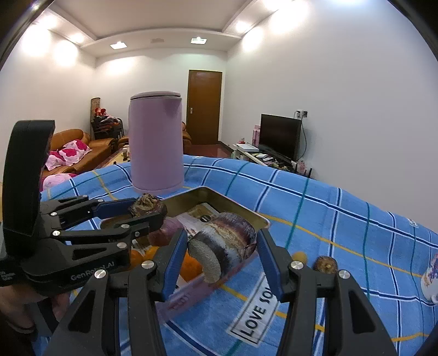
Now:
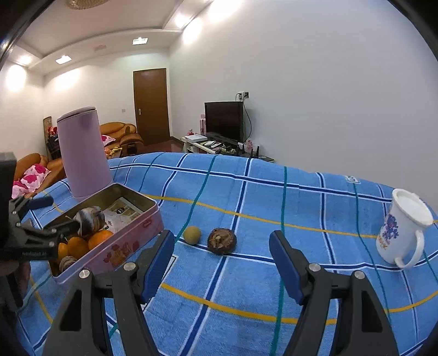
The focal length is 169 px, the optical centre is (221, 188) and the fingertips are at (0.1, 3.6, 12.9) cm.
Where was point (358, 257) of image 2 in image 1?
[411, 291]
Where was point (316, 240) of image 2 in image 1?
[386, 274]
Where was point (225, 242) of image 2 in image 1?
[332, 270]
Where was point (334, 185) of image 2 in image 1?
[401, 226]
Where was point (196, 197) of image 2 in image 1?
[294, 220]
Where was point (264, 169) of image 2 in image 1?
[352, 203]
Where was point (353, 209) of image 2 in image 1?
[410, 250]
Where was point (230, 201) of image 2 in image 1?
[324, 229]
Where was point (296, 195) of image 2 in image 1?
[375, 231]
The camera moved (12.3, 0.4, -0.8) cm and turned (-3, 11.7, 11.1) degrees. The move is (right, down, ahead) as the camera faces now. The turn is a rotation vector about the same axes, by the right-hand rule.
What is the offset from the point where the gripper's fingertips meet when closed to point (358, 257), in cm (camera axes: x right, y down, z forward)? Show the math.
In image 1: (411, 291)
Lens distortion: too large to triangulate
Estimated depth ≈ 17.2 cm
Right of the camera ≈ 20.5 cm
Down from the camera ≈ 10.1 cm
From the fingertips = (right, down, depth) − fingertips = (20.5, 10.1, 17.2) − (0.1, 3.6, 12.9) = (20.4, 6.5, 4.3) cm
Between the fingers? no
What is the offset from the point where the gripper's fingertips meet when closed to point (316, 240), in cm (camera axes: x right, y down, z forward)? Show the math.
In image 1: (386, 274)
Lens distortion: too large to triangulate
Estimated depth ≈ 22.0 cm
Right of the camera ≈ 14.6 cm
Down from the camera ≈ 7.9 cm
From the fingertips = (right, down, depth) − fingertips = (14.6, 7.9, 22.0) − (0.1, 3.6, 12.9) = (14.5, 4.3, 9.1) cm
Between the fingers? no
